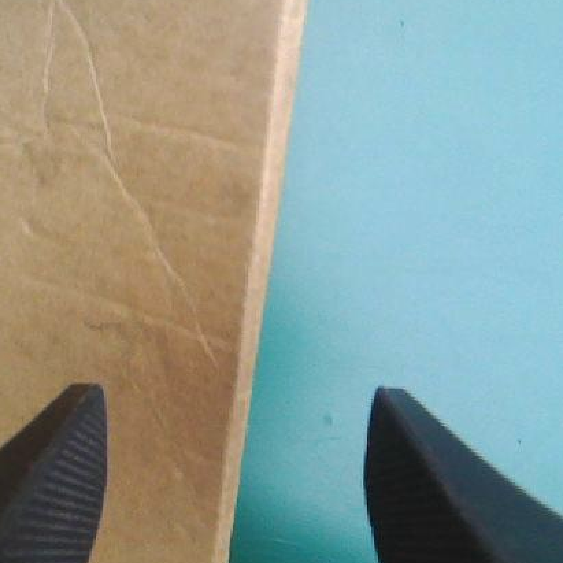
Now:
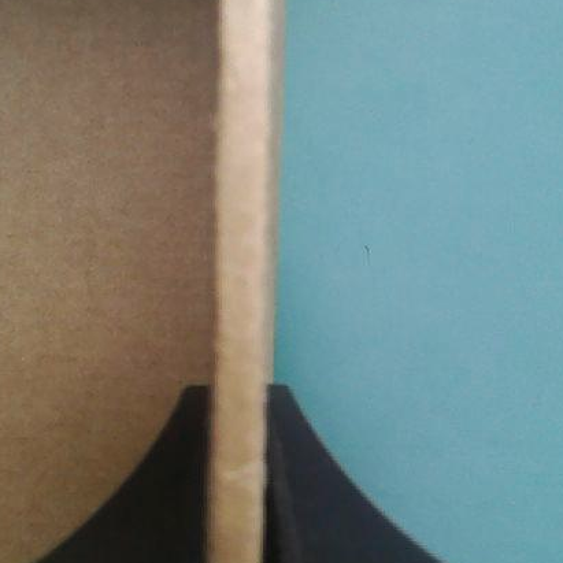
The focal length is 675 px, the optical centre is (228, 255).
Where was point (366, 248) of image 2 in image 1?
[386, 20]
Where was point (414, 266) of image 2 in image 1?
[446, 48]
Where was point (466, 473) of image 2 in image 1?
[479, 307]
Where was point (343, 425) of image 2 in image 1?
[335, 246]
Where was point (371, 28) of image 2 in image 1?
out of view
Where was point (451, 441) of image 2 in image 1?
[465, 270]
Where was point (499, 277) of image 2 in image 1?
[553, 68]
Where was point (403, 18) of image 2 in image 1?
out of view
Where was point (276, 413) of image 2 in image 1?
on the gripper
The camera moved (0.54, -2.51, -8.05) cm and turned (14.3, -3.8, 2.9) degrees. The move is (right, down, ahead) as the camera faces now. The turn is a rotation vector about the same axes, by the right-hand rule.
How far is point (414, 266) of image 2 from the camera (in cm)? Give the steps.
In image 1: (446, 48)
Lens distortion: small
Corrected for the turn = (446, 48) rotated by (-14.3, 3.8, -2.9) degrees = (479, 208)
Parallax in x = 479 - 414 = 65 px
Pixels from centre = 479 - 228 = 251 px
Depth = (focal length · move right - pixels from centre · move ahead) / parallax = (675 · 0.54 - 251 · (-8.05)) / 65 = (364.5 - (-2020.55)) / 65 = 2385.05 / 65 = 36.7 cm
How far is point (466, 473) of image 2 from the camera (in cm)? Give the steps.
In image 1: (479, 307)
Lens distortion: small
Corrected for the turn = (479, 307) rotated by (-14.3, 3.8, -2.9) degrees = (553, 472)
Parallax in x = 553 - 466 = 87 px
Pixels from centre = 553 - 228 = 325 px
Depth = (focal length · move right - pixels from centre · move ahead) / parallax = (675 · 0.54 - 325 · (-8.05)) / 87 = (364.5 - (-2616.25)) / 87 = 2980.75 / 87 = 34.3 cm
